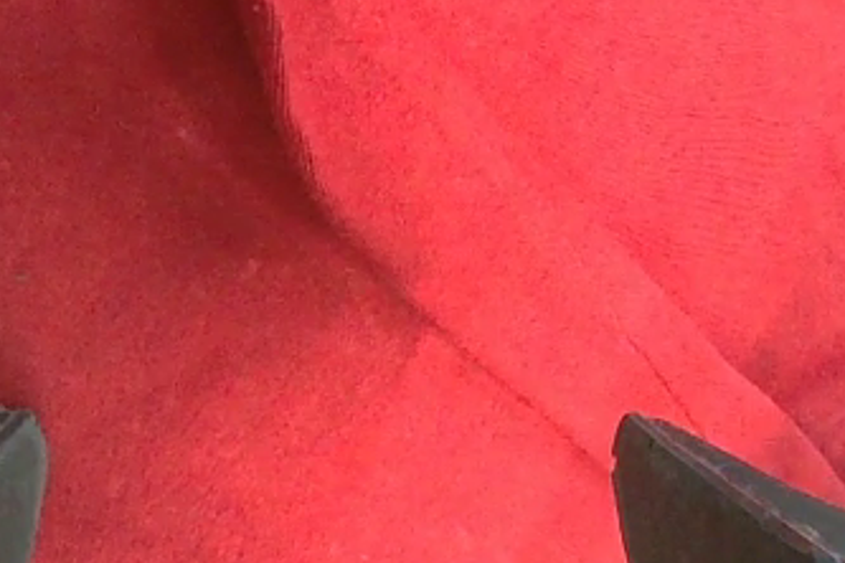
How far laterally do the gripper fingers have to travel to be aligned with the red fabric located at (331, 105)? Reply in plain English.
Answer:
My estimate is 0.1 centimeters right.
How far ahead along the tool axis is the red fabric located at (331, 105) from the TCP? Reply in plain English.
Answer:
5.7 centimeters from the fingertips.
